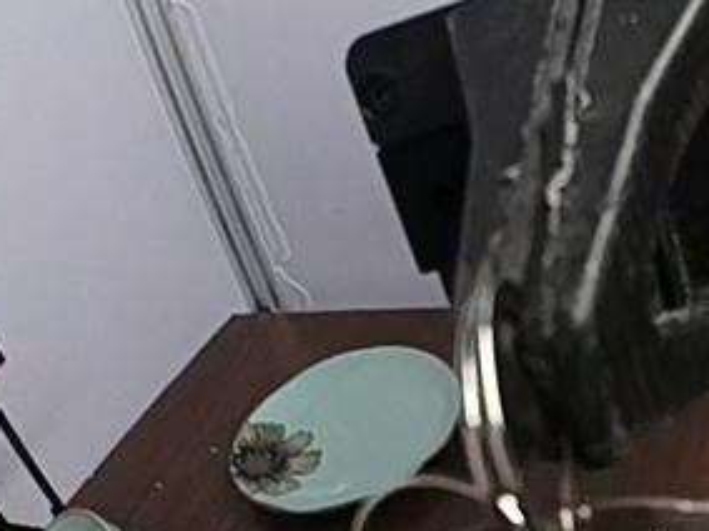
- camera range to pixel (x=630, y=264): 2.8 inches
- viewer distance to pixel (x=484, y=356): 2.7 inches
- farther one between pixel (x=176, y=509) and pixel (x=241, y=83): pixel (x=241, y=83)
